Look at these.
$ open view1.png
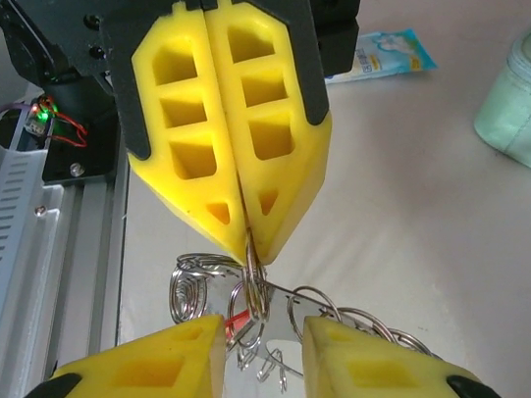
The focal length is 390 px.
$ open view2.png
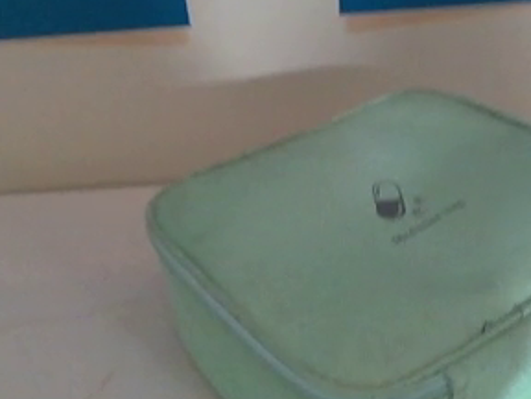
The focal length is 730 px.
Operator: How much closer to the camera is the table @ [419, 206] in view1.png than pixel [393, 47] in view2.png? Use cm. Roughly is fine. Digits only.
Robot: 25
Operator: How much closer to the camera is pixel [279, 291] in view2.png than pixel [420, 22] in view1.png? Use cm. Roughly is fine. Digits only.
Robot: 18
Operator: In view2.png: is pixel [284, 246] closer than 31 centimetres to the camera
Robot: no
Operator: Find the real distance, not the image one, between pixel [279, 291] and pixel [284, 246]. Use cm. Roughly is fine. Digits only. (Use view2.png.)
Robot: 4
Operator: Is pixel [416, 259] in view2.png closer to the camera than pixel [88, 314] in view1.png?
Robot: no
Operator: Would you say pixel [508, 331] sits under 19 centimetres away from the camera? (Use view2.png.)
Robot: no
